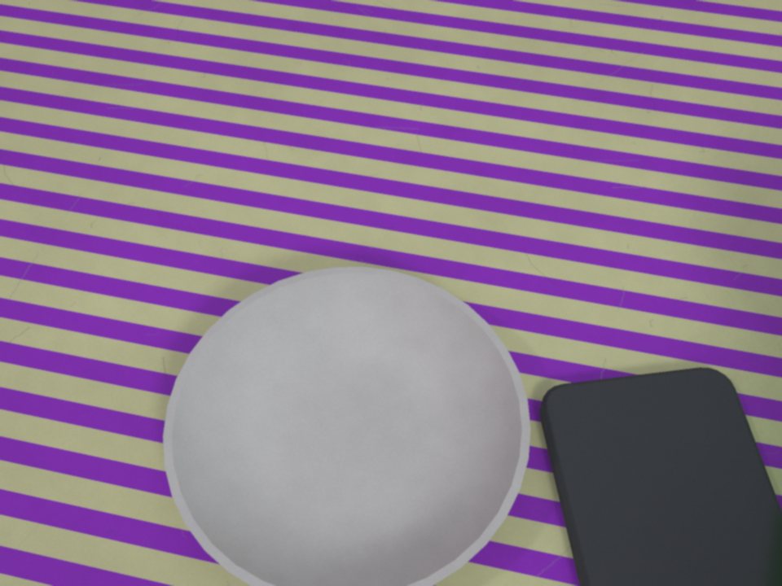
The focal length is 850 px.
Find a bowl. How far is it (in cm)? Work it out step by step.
Position in the image: (346, 433)
Edges: (164, 426), (529, 426)
Apparent size = 529 - 164 = 365 px
Actual size ≈ 12.6 cm
Depth = focal length * actual size / apparent size = 850 * 12.6 / 365 = 29.3 cm
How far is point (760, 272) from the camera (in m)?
0.35
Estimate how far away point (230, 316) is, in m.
0.32
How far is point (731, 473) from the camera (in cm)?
29.9
